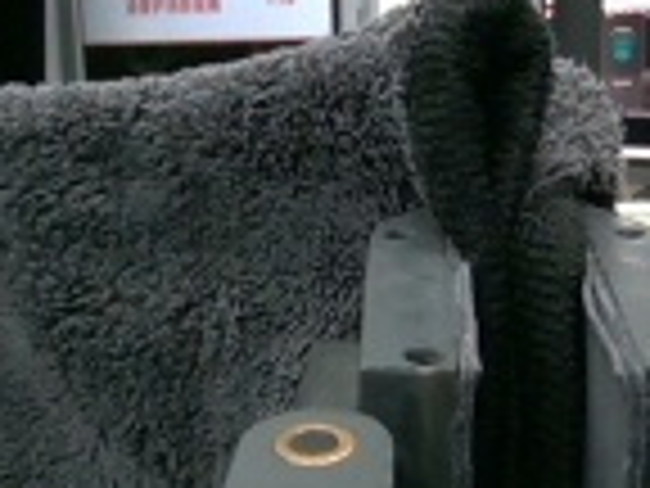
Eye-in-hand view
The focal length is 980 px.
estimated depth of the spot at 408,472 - 76 millimetres
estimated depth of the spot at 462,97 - 94 millimetres
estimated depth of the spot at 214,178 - 136 millimetres
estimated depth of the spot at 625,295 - 86 millimetres
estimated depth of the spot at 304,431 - 71 millimetres
